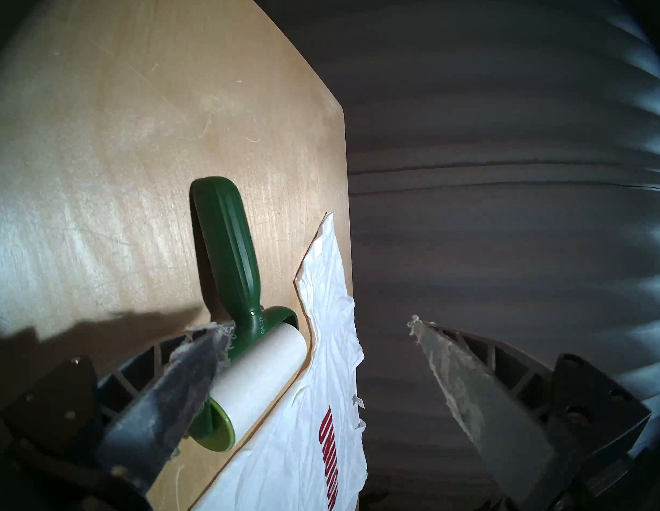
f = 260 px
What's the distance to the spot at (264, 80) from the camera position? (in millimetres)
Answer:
236
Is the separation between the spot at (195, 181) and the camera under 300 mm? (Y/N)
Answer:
Y
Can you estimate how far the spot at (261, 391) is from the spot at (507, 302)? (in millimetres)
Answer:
1151
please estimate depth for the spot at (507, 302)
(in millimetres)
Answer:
1006
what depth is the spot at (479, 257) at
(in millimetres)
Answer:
1010
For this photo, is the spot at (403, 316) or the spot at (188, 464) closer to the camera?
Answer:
spot at (188, 464)
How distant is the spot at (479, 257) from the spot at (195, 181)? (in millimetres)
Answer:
1093
